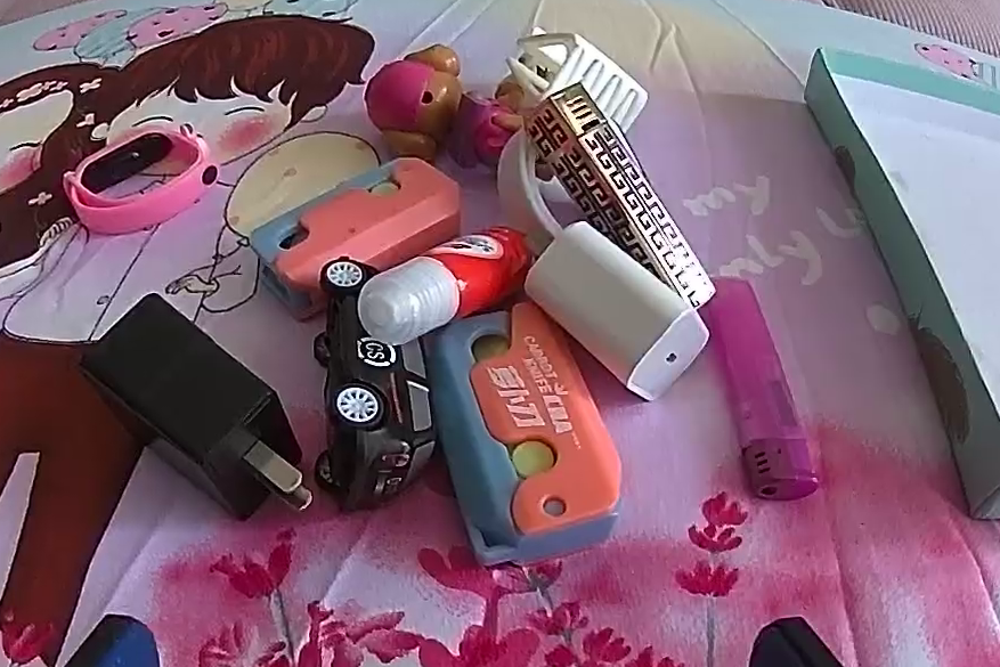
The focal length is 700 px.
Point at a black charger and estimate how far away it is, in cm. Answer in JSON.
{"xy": [190, 405], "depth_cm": 16.1}
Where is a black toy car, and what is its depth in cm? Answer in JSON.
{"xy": [373, 397], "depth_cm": 16.8}
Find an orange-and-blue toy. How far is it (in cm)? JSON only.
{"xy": [527, 425], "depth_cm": 17.4}
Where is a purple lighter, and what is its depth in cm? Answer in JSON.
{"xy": [766, 391], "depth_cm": 19.1}
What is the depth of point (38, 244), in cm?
25.2
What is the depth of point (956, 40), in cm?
41.5
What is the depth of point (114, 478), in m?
0.190
